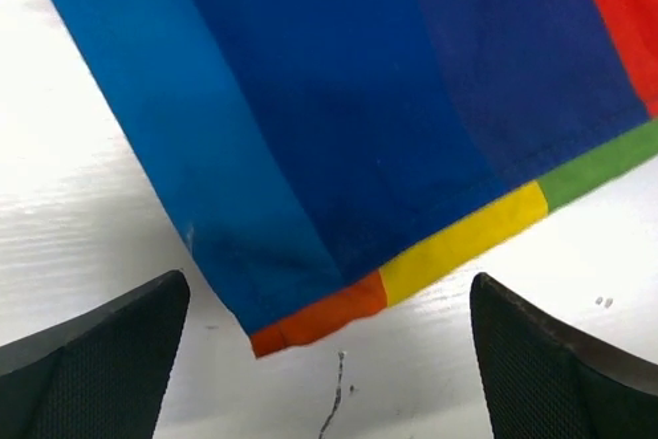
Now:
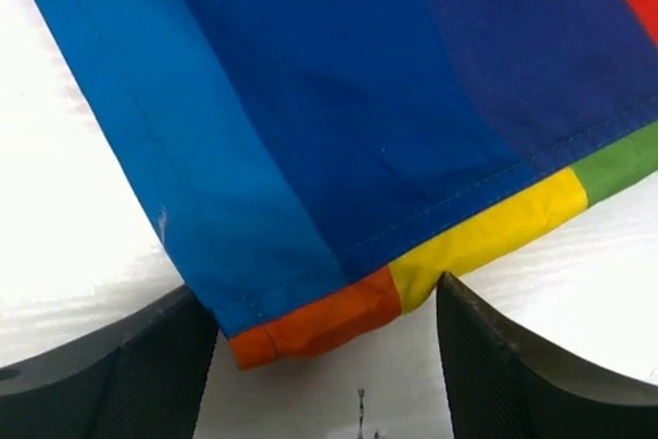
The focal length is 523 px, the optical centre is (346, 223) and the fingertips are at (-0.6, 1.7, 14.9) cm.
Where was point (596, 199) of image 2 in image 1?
[555, 208]
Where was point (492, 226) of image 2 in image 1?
[466, 233]
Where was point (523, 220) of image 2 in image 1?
[492, 228]
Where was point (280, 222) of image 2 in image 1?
[287, 232]
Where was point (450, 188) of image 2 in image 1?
[433, 200]
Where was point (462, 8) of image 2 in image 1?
[451, 21]
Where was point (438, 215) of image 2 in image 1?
[422, 224]
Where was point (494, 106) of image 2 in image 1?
[477, 122]
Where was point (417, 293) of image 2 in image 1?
[401, 291]
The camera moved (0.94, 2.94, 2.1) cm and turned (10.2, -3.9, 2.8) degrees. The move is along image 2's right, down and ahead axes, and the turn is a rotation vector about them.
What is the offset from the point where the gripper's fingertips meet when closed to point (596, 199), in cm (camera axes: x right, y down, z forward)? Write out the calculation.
Same point in image 1: (555, 208)
Lens distortion: small
Without the rotation = (555, 208) rotated by (-10.2, 3.9, -2.8) degrees = (601, 291)
Parallax in y = 291 - 199 = 92 px
Pixels from centre = 291 - 223 = 68 px
Depth = (focal length * move down - pixels from centre * move ahead) / parallax = (523 * 2.94 - 68 * 2.1) / 92 = (1537.62 - 142.8) / 92 = 1394.82 / 92 = 15.2 cm
Right of the camera = (x - centre x) * depth / focal length = (596 - 346) * 15.2 / 523 = 7.3 cm
Down from the camera = (y - centre y) * depth / focal length = (199 - 223) * 15.2 / 523 = -0.7 cm
From the fingertips = (right, down, depth) - fingertips = (7.3, -0.7, 15.2) - (-0.6, 1.7, 14.9) = (7.9, -2.4, 0.3) cm
Between the fingers? no
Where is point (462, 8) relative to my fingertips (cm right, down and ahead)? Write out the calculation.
Same point in image 1: (451, 21)
Lens distortion: small
Without the rotation = (451, 21) rotated by (-10.2, 3.9, -2.8) degrees = (475, 114)
Parallax in y = 114 - 8 = 106 px
Pixels from centre = 114 - 223 = -109 px
Depth = (focal length * move down - pixels from centre * move ahead) / parallax = (523 * 2.94 - (-109) * 2.1) / 106 = (1537.62 - (-228.9)) / 106 = 1766.52 / 106 = 16.7 cm
Right of the camera = (x - centre x) * depth / focal length = (462 - 346) * 16.7 / 523 = 3.7 cm
Down from the camera = (y - centre y) * depth / focal length = (8 - 223) * 16.7 / 523 = -6.9 cm
From the fingertips = (right, down, depth) - fingertips = (3.7, -6.9, 16.7) - (-0.6, 1.7, 14.9) = (4.3, -8.6, 1.8) cm
Between the fingers? no
